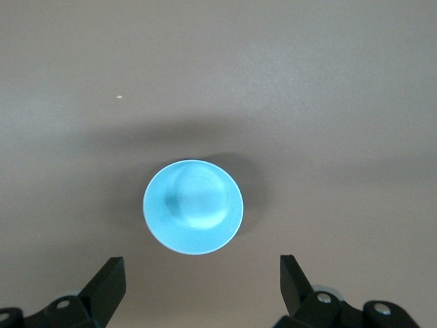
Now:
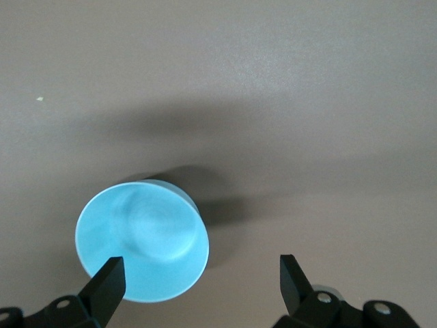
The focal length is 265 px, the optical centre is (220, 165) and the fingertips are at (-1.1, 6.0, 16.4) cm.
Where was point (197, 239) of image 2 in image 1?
[229, 212]
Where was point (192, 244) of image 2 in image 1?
[225, 217]
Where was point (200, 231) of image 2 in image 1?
[232, 207]
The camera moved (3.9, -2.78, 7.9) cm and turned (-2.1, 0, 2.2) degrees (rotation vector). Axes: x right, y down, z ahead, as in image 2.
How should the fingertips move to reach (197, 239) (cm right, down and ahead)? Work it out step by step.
Match in image 1: (229, 212)
Lens distortion: small
With the camera's turn undone = (229, 212) rotated by (2.1, 0, -2.2) degrees = (231, 202)
Shift in y = 202 - 239 = -37 px
Pixels from centre = 202 - 165 = 37 px
Depth = (focal length * move down - pixels from centre * move ahead) / shift = (265 * (-2.78) - 37 * 7.9) / (-37) = (-736.7 - 292.3) / (-37) = -1029 / (-37) = 27.8 cm
Right of the camera = (x - centre x) * depth / focal length = (197 - 220) * 27.8 / 265 = -2.4 cm
Down from the camera = (y - centre y) * depth / focal length = (239 - 165) * 27.8 / 265 = 7.8 cm
Offset = (right, down, depth) - fingertips = (-2.4, 7.8, 27.8) - (-1.1, 6.0, 16.4) = (-1.3, 1.8, 11.4) cm
Between the fingers? no
